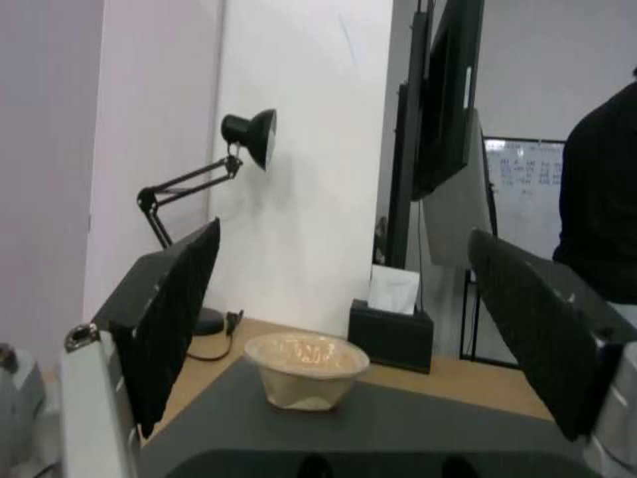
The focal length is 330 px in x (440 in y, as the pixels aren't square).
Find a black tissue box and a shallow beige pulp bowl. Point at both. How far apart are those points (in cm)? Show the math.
Black tissue box: pixel (395, 339), depth: about 76.4 cm
Shallow beige pulp bowl: pixel (315, 374), depth: about 48.8 cm
Difference in the image plane: about 18.8 cm
Depth difference = 76.4 - 48.8 = 27.6 cm
Total distance = sqrt(difference in the image plane^2 + depth difference^2) = sqrt(18.8^2 + 27.6^2) = 33.4 cm
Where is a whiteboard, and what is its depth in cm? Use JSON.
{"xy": [525, 166], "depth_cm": 262.0}
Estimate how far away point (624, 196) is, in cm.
106.7
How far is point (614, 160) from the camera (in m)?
1.090
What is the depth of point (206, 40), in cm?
99.2
